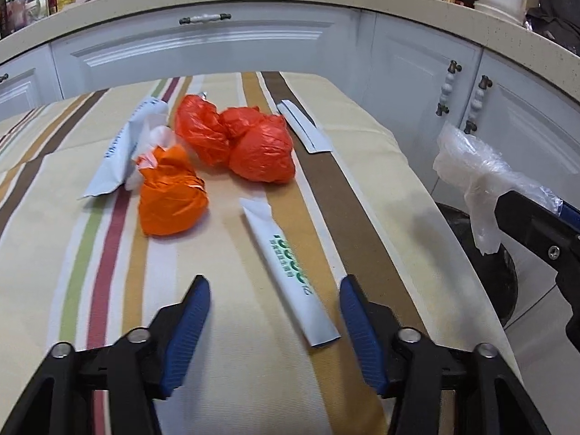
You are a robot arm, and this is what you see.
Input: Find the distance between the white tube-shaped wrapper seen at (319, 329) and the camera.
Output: 11.4 centimetres.
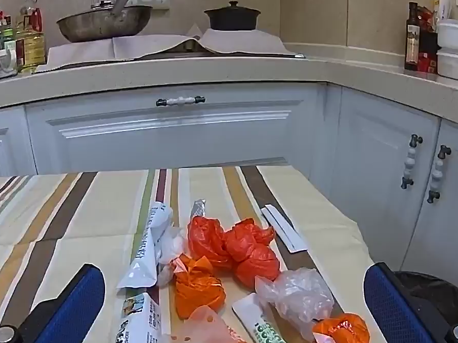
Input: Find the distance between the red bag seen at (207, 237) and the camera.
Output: 28.8 centimetres.
